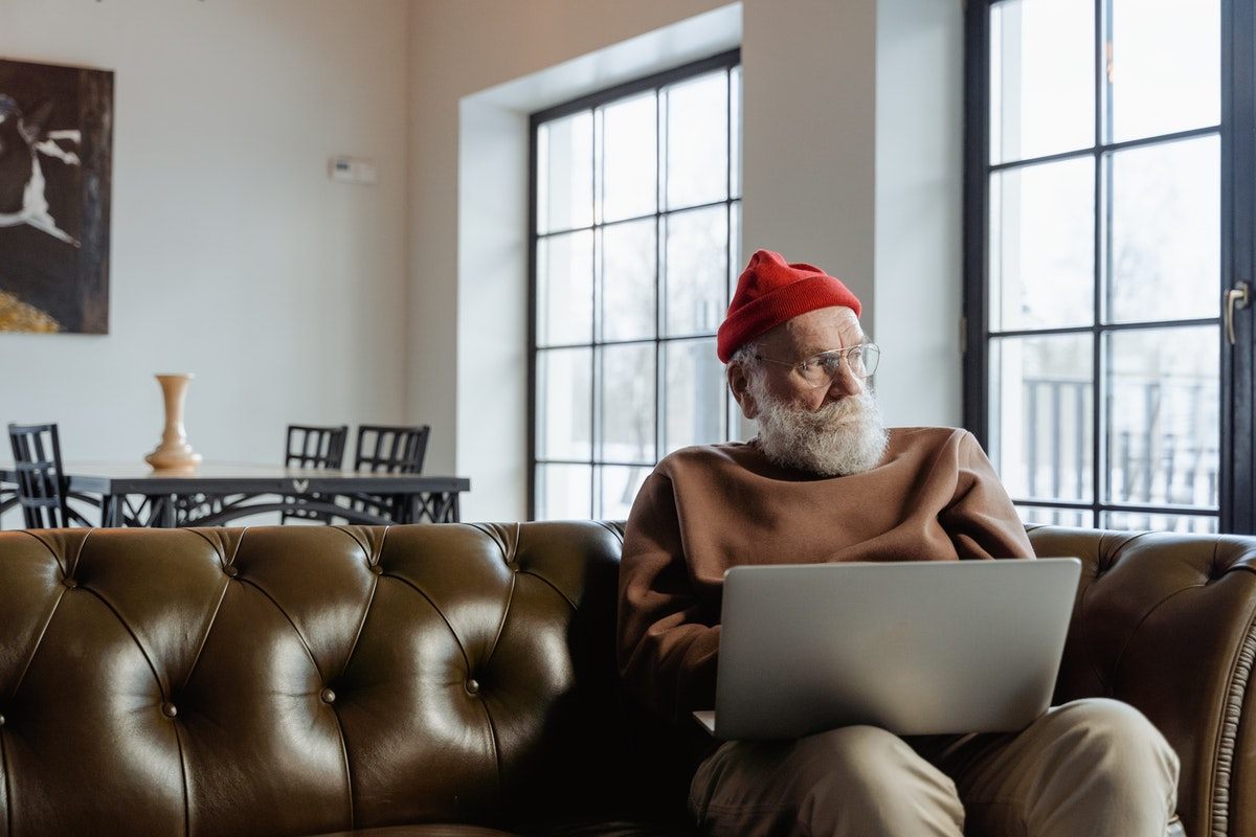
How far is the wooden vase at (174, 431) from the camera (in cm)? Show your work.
Endpoints: (172, 373), (172, 473)
True size ≈ 34.6 cm
Apparent size = 473 - 373 = 100 px
Focal length ≈ 1280 px
Depth = focal length * true size / apparent size = 1280 * 34.6 / 100 = 442.9 cm
